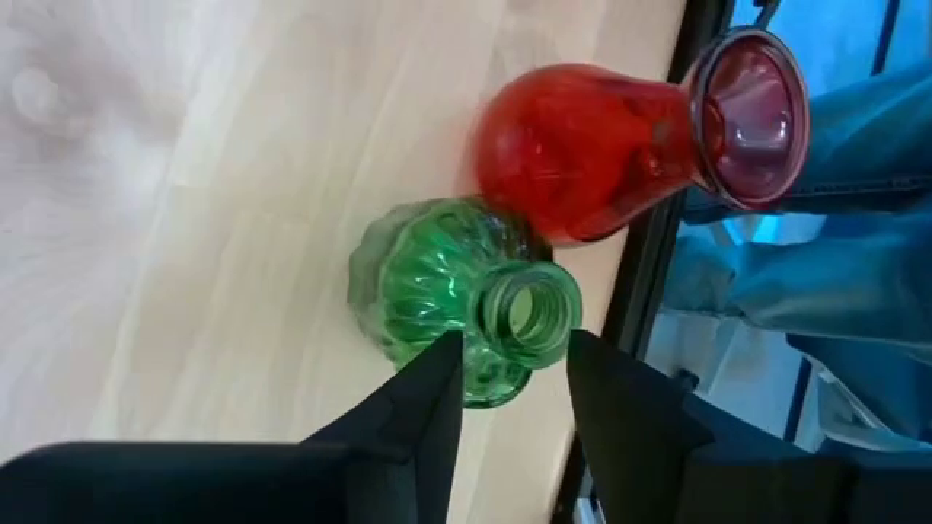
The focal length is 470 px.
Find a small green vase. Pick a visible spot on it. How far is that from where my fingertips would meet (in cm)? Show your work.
Where the fingertips would meet: at (513, 349), depth ≈ 11.0 cm
Small green vase: at (459, 300), depth ≈ 14.1 cm
Forward = object depth - fingertip depth = 14.1 - 11.0 = 3.1 cm
Right of the fingertips ≈ -1.3 cm
Down from the fingertips ≈ -0.9 cm
Distance = √(forward² + right² + down²) = √(3.1² + (-1.3)² + (-0.9)²) = 3.5 cm
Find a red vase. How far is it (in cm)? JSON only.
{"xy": [597, 146], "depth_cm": 16.1}
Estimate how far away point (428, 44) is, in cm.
18.2
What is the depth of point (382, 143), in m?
0.178
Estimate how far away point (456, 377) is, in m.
0.084
